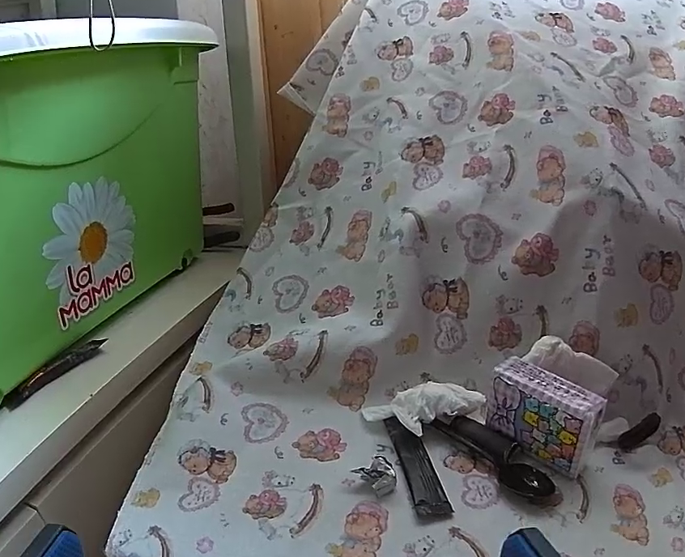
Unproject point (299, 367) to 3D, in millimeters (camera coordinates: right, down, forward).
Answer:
(-31, 63, 348)

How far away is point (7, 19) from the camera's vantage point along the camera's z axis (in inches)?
20.87

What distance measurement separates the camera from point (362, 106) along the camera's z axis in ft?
1.50

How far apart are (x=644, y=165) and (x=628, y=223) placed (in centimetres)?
6.4

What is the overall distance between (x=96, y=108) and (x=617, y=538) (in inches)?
18.59

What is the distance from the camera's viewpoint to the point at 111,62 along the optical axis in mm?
353

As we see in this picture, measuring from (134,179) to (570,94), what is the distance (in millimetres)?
383

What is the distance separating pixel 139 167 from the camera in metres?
0.43

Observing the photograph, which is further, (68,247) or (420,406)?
(68,247)

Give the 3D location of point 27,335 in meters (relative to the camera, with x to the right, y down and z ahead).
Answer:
(-0.239, 0.034, 0.324)

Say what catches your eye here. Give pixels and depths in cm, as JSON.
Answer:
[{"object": "pastel tissue box", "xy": [547, 416], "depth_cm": 27.1}, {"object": "crumpled white tissue", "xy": [433, 403], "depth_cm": 31.3}, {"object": "bear-print cloth", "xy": [534, 234], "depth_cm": 33.6}, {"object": "small foil scrap", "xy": [376, 475], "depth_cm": 27.8}, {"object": "flat black wrapper strip", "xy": [420, 466], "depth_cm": 28.4}]

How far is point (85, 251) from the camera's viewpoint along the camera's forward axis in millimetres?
375

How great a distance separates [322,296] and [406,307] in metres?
0.07

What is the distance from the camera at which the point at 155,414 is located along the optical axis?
405 millimetres

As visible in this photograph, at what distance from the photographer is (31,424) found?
29.4cm

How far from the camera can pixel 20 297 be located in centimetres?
31.2

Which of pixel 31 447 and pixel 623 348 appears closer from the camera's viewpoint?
pixel 31 447

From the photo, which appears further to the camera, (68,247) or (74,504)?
(68,247)
